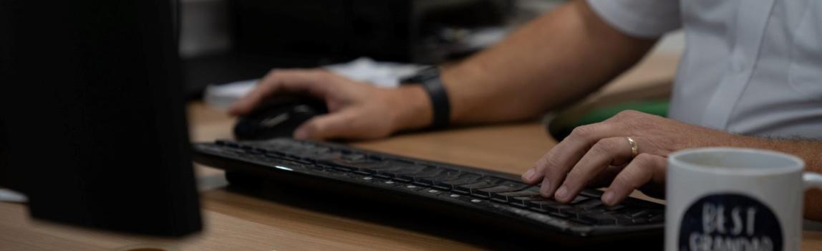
(1) Please determine how far apart the black computer mouse at (278, 117) and the black wristband at (438, 101) are.
Solution: 0.5 feet
(2) what depth is the black computer mouse at (278, 117) at
Solution: 4.7 feet
